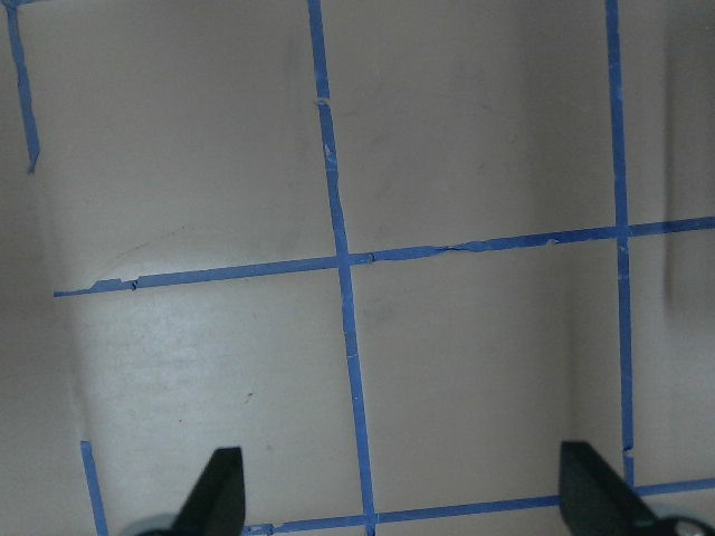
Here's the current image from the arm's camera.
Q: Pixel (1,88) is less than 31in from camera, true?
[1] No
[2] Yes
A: 2
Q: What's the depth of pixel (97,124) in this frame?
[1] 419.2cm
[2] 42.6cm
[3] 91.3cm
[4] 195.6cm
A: 2
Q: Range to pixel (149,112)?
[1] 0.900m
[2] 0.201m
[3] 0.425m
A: 3
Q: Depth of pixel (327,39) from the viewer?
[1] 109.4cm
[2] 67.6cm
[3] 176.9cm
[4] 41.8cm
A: 4
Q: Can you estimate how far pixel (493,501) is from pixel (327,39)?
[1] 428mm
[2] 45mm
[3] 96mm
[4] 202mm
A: 1
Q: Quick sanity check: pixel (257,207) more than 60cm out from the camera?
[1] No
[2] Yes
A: 1
